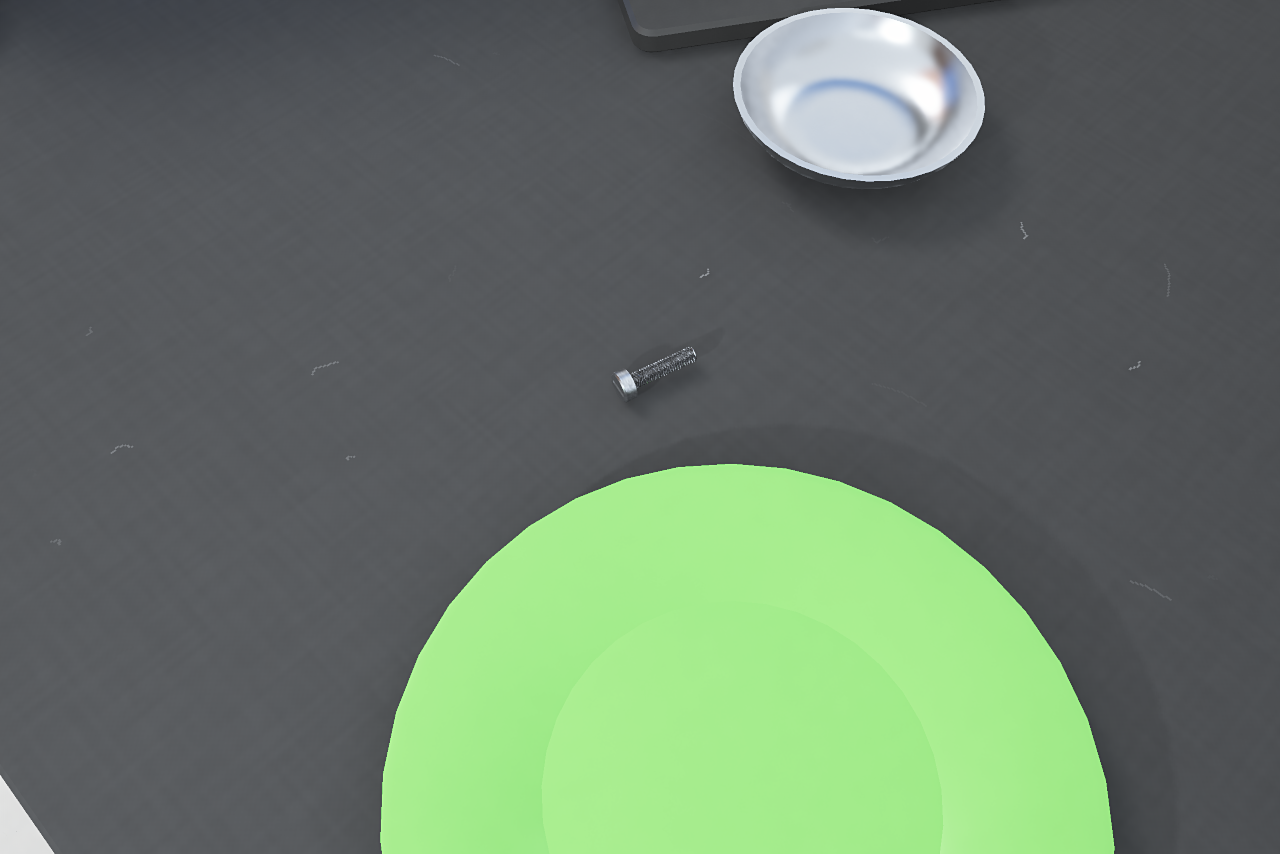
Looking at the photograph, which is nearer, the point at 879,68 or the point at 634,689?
the point at 634,689

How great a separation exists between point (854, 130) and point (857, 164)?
19mm

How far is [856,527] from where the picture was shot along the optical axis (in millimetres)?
351

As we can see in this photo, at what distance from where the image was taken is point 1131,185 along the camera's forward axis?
45.0 centimetres

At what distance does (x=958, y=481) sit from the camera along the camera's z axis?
1.233ft

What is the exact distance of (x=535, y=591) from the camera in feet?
1.112

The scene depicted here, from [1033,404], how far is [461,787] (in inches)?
9.23

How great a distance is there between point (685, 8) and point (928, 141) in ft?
0.405

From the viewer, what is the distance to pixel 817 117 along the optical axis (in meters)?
0.462

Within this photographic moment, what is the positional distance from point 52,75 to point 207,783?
32.4 centimetres

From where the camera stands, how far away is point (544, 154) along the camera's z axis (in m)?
0.454

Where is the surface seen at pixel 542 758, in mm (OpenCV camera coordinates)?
(-28, 96, 320)

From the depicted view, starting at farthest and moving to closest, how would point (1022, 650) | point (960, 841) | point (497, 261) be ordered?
1. point (497, 261)
2. point (1022, 650)
3. point (960, 841)

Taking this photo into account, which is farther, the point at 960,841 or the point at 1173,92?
the point at 1173,92

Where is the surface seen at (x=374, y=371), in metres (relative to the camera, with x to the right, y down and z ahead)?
(-0.095, -0.020, 0.396)

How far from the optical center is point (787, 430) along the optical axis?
1.265ft

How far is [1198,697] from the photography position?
0.337 metres
